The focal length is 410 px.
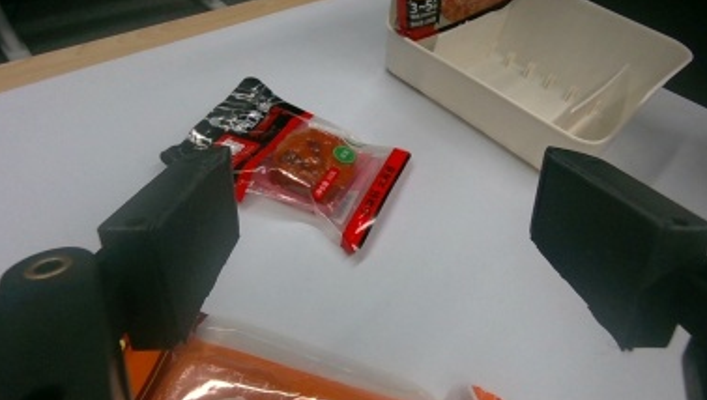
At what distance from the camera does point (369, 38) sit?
460 mm

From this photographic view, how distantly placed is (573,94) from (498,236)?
20.9 centimetres

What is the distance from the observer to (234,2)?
1794 millimetres

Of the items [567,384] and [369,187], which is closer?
[567,384]

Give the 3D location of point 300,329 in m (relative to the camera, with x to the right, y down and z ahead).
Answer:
(-0.030, 0.073, 0.232)

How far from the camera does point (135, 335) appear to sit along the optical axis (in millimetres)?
73

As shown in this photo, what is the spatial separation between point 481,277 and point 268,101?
22.0 cm

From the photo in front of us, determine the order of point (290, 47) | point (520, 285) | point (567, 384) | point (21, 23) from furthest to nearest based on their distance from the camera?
point (21, 23) > point (290, 47) > point (520, 285) > point (567, 384)

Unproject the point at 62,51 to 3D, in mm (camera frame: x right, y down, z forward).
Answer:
(-284, -146, 396)

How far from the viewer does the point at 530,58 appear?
42.0 cm

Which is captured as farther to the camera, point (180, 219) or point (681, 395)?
point (681, 395)

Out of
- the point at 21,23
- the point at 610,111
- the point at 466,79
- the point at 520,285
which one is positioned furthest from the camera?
the point at 21,23

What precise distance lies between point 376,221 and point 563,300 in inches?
5.30

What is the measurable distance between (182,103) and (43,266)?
1.025ft

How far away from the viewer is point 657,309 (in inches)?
2.83

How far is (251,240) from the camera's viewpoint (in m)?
0.27

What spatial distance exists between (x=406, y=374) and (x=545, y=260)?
0.439 ft

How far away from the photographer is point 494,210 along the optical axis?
1.018 feet

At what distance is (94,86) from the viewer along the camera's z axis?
1.133 ft

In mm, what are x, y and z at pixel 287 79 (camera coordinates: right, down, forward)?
(-63, -116, 388)

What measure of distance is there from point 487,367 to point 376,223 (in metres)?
0.11

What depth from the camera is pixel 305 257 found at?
26.3cm

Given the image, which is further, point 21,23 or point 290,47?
point 21,23
